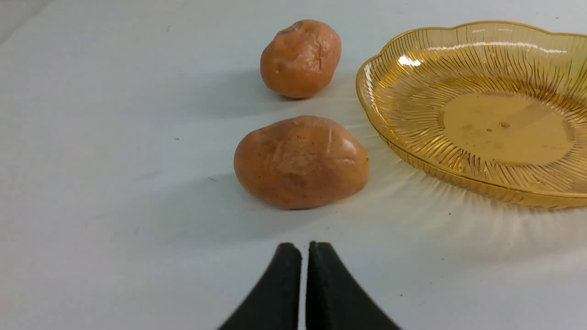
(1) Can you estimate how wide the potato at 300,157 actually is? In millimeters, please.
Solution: 83 mm.
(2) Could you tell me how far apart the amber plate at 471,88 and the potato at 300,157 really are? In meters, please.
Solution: 0.210 m.
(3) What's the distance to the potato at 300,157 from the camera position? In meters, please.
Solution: 0.252 m.
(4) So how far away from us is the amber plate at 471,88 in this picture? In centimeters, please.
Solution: 37.7 cm.
